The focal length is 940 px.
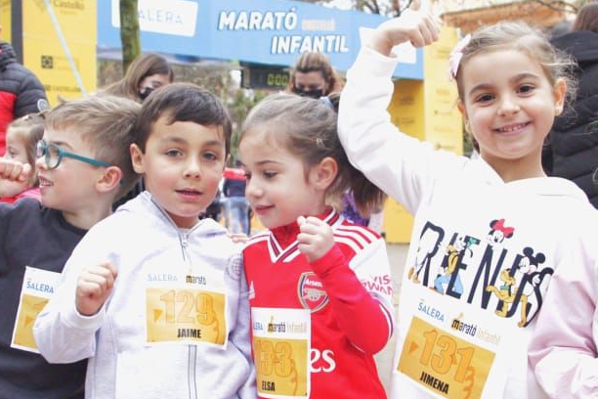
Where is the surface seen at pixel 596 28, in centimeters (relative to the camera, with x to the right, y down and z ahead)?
(149, -85, 478)

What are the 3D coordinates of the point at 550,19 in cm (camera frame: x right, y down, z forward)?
(645, -462, 2447)

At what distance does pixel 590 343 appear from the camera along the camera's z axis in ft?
6.68

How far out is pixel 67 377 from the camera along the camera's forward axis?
249 cm

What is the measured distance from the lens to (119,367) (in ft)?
7.54

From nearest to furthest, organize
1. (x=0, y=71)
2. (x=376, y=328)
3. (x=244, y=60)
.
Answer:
1. (x=376, y=328)
2. (x=0, y=71)
3. (x=244, y=60)

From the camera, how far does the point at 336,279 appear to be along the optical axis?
2098 mm

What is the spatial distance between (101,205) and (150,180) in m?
0.28

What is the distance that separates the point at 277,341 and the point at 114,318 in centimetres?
41

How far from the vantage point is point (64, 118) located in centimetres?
258

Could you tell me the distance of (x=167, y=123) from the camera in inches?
94.2

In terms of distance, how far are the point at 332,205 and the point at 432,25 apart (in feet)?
1.79

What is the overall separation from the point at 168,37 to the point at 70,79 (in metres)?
2.01

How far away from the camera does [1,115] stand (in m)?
4.34

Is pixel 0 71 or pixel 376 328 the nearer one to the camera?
pixel 376 328

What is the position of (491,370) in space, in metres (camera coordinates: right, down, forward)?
(0.42, 0.38, 2.07)

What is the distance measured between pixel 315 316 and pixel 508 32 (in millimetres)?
823

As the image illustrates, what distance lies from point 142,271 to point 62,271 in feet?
0.97

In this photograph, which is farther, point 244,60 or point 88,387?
point 244,60

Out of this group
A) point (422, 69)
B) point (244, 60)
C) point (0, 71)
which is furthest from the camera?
point (422, 69)

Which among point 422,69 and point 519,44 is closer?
point 519,44

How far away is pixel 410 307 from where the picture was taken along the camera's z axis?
7.51 feet

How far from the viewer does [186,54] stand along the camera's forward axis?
39.9 feet
